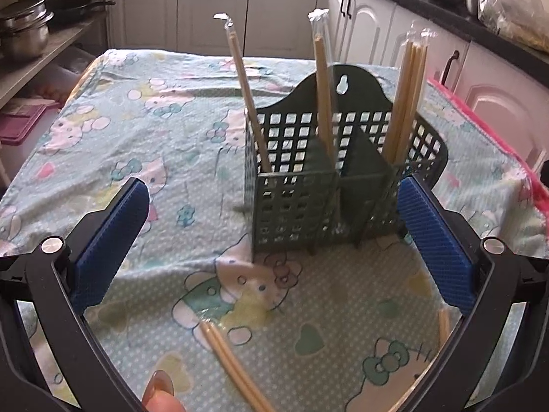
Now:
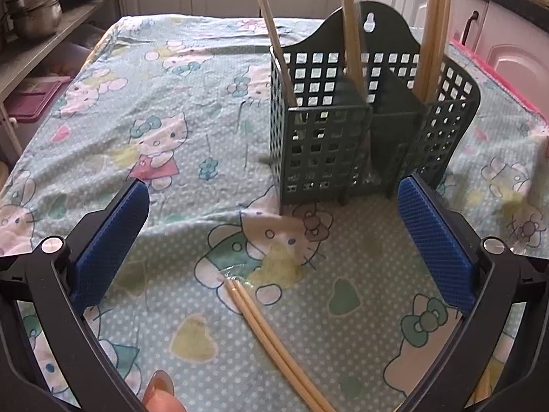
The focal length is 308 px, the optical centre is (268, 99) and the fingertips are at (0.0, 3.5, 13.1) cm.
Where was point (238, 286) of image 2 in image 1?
[212, 327]
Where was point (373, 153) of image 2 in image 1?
[342, 205]
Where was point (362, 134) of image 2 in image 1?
[329, 195]
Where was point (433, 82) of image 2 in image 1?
[404, 140]
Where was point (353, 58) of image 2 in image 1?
[324, 120]
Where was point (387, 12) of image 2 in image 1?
[361, 73]
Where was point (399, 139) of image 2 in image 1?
[367, 197]
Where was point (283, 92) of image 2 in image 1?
[256, 152]
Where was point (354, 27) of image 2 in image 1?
[326, 90]
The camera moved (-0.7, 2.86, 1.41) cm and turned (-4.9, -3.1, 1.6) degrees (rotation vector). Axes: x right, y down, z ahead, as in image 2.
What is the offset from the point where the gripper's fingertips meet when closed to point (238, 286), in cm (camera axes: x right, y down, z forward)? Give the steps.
Match in image 1: (212, 327)
Lens distortion: too large to triangulate
Depth ≈ 19.1 cm
Right of the camera ≈ -2.2 cm
Down from the camera ≈ 13.5 cm
Offset = (right, down, depth) - fingertips = (-2.2, 13.5, 19.1) - (0.0, 3.5, 13.1) = (-2.2, 10.0, 6.0) cm
Between the fingers? no
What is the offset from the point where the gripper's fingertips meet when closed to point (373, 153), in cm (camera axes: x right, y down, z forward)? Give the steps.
Match in image 1: (342, 205)
Lens distortion: too large to triangulate
Depth ≈ 24.2 cm
Right of the camera ≈ 8.6 cm
Down from the camera ≈ 4.5 cm
Offset = (right, down, depth) - fingertips = (8.6, 4.5, 24.2) - (0.0, 3.5, 13.1) = (8.6, 1.0, 11.1) cm
Between the fingers? no
